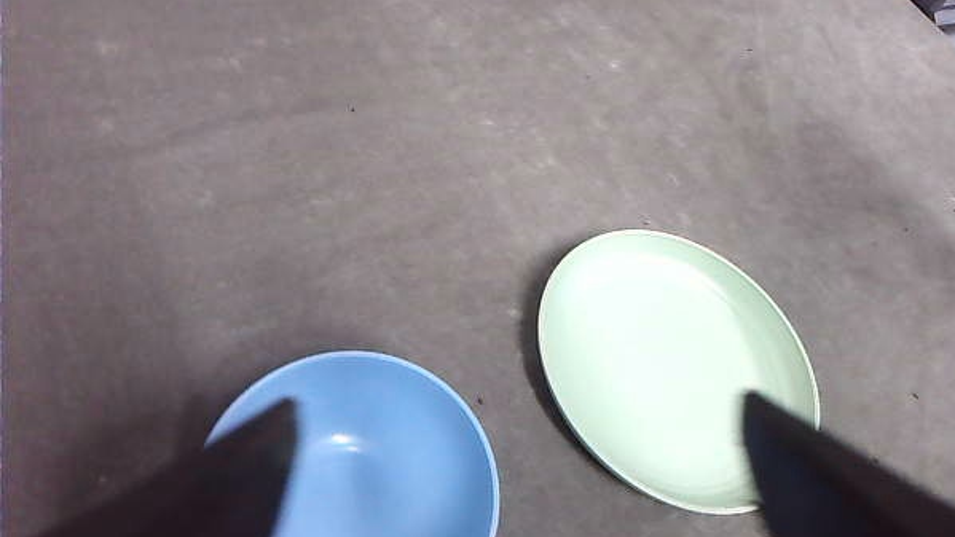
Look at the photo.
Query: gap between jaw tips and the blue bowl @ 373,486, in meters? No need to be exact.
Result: 0.29
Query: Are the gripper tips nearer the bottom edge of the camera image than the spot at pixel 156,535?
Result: no
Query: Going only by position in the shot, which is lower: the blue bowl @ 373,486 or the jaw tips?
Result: the blue bowl @ 373,486
